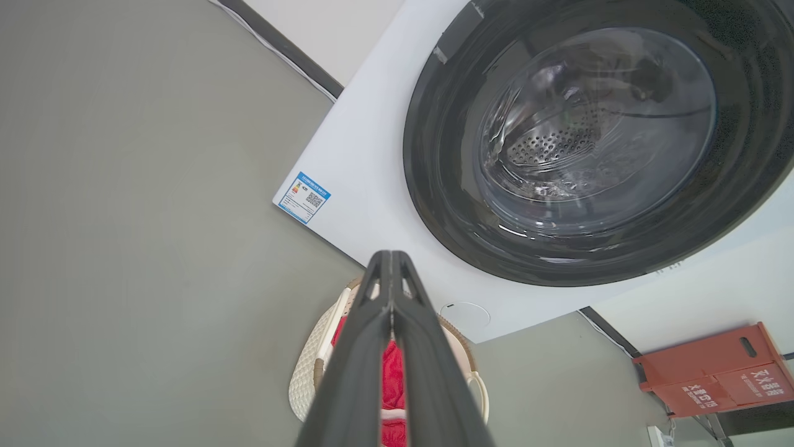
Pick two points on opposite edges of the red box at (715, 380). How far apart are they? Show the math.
Real size: about 27.7 cm
Opposite edges: (705, 338), (724, 412)
Apparent size = sqrt((724 - 705)^2 + (412 - 338)^2) = 76 px
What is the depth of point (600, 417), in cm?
94.0
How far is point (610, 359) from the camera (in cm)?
115.7
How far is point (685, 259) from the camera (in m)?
0.461
